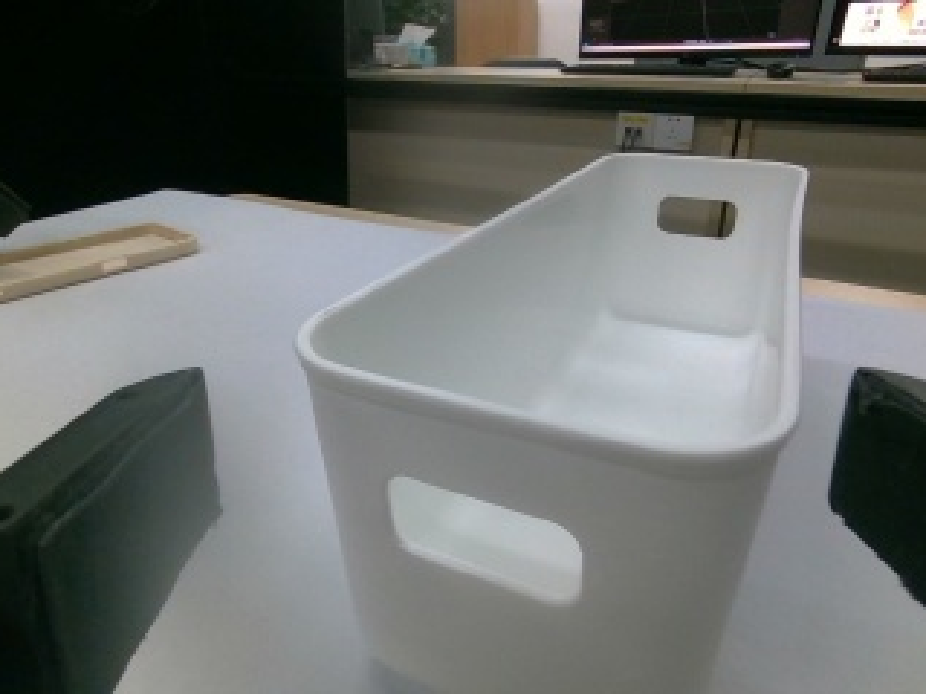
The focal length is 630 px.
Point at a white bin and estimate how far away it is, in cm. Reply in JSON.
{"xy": [606, 391], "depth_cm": 30.2}
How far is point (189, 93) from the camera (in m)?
1.575
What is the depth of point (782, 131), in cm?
133.8
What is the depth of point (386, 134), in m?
1.781
